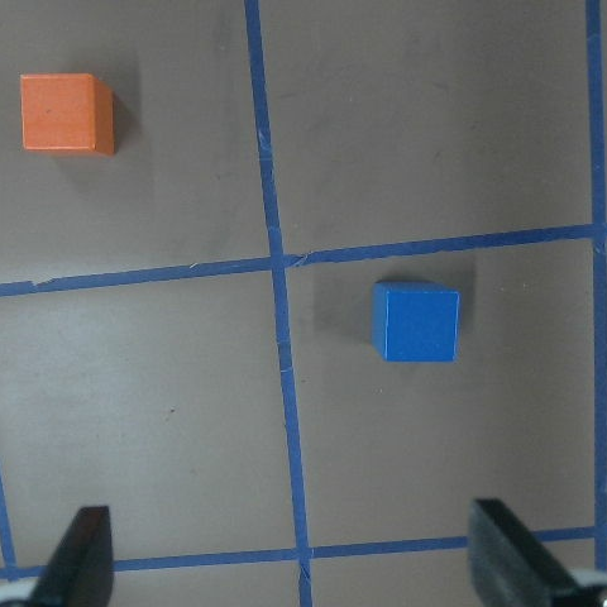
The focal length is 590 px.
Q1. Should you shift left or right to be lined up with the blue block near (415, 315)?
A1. Going by the photo, right.

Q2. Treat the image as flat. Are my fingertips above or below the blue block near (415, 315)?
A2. In the image, the fingertips are below the blue block near (415, 315).

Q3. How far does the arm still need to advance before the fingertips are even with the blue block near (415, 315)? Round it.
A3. Looks like 24 centimeters.

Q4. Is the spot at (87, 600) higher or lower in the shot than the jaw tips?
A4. The spot at (87, 600) is lower in the shot.

